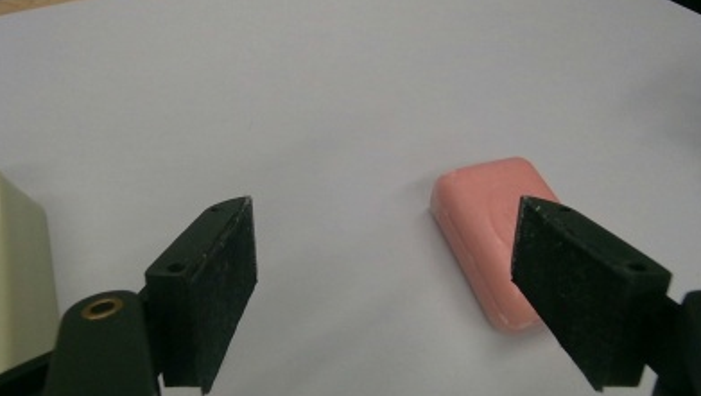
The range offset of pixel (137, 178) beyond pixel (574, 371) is 42 mm.
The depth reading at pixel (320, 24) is 306 mm.
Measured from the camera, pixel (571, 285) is 79 mm away.
